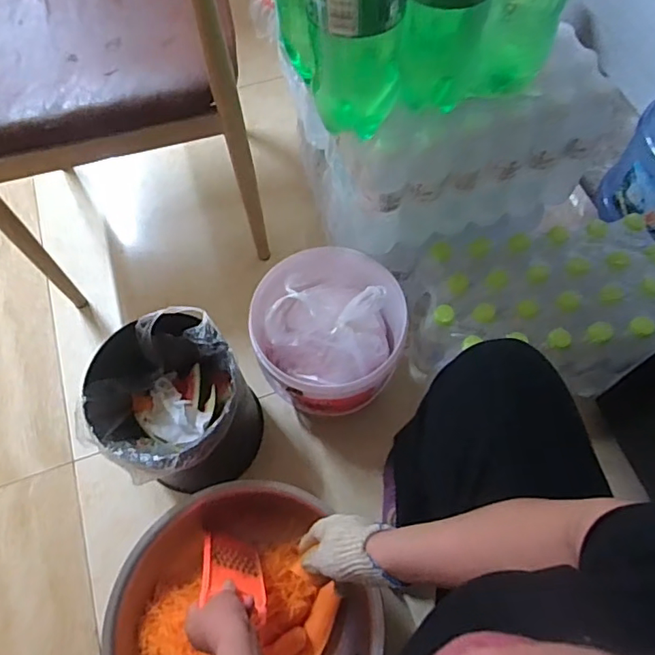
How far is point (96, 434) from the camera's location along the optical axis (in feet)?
2.38

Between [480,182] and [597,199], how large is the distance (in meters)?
0.50

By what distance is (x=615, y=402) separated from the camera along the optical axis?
90.7 cm

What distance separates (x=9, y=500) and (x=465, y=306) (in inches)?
32.66

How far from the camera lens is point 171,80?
2.440ft

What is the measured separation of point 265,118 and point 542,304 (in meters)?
0.82

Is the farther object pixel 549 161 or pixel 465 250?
pixel 465 250

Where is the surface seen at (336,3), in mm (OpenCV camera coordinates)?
(8, -304, 507)

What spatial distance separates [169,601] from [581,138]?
0.89 m

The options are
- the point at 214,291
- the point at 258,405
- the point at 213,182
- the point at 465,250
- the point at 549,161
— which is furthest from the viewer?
the point at 213,182

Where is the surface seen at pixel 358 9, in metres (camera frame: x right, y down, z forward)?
(0.029, -0.297, 0.504)

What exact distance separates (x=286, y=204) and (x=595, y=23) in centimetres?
83.4

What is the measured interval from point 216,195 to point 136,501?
0.67 metres

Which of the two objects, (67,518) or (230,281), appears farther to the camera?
(230,281)

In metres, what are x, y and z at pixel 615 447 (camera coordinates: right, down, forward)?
(0.497, 0.208, 0.932)

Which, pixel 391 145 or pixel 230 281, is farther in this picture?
pixel 230 281

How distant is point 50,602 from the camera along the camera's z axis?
842 millimetres

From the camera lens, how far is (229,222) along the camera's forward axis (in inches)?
46.00

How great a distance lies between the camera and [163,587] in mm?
805

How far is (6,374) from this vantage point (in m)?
1.02

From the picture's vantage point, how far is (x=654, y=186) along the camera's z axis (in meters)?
0.99

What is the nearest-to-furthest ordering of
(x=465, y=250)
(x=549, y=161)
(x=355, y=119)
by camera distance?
(x=355, y=119), (x=549, y=161), (x=465, y=250)

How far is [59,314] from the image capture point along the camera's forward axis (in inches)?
42.64
